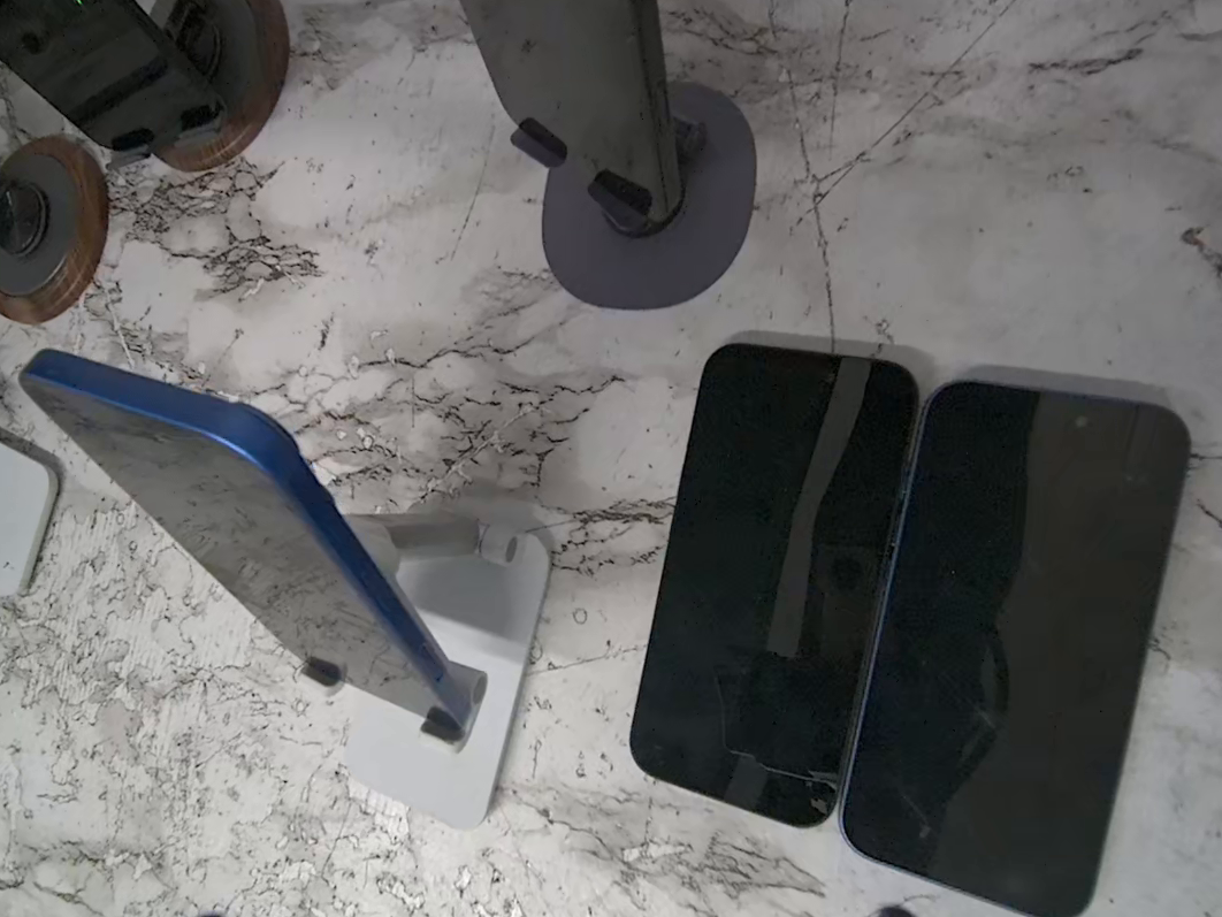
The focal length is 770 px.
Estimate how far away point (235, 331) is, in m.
0.363
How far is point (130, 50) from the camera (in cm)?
31.2
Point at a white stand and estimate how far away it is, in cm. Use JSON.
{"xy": [473, 577], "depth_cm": 30.0}
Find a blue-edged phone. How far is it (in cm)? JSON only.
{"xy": [205, 461], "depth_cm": 14.8}
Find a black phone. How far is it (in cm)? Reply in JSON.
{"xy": [803, 423], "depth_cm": 26.0}
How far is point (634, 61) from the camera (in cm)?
17.8
